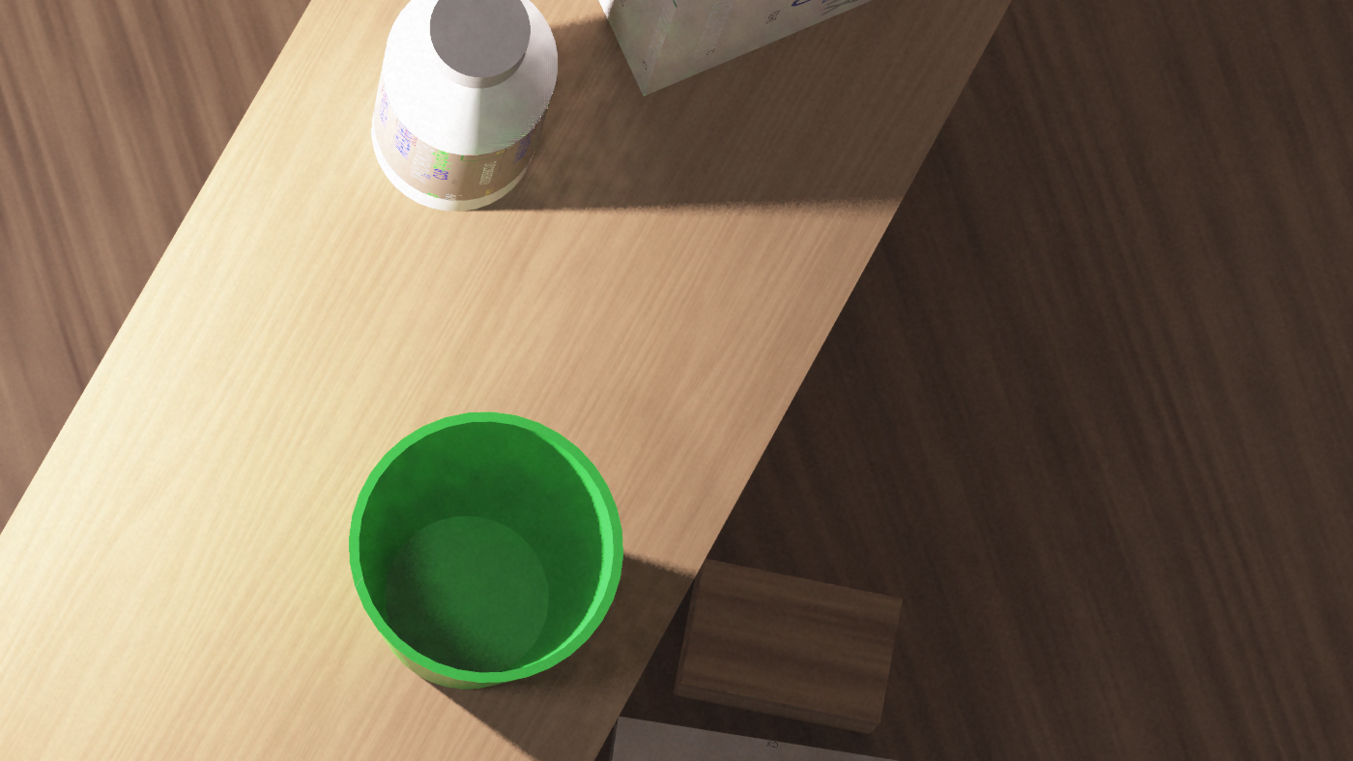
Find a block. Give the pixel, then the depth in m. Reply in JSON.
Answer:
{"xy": [788, 646], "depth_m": 2.241}

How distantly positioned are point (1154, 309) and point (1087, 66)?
10.3 centimetres

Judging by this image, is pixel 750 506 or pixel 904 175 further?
pixel 750 506

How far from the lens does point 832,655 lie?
7.354ft

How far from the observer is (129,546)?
179.6 cm

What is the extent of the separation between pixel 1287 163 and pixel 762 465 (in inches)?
9.81

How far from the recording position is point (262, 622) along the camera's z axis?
1.796 m

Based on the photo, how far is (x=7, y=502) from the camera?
2.255 m

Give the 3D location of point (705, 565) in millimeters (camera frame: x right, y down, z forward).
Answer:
(11, 72, 2244)

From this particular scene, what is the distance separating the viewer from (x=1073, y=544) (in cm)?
229.3

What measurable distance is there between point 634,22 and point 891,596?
0.494 metres

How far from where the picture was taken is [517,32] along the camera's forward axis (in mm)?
1712

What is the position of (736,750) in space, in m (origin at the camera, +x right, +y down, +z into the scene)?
(0.023, 0.144, 2.244)

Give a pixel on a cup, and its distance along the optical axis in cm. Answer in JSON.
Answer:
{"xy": [485, 549], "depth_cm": 180.3}

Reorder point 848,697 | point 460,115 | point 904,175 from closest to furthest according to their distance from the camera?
1. point 460,115
2. point 904,175
3. point 848,697

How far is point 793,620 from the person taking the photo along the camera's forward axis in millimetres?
2243

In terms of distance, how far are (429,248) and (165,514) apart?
119 mm

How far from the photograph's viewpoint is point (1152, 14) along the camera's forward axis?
2.341 metres

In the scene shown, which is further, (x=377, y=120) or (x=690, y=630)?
(x=690, y=630)
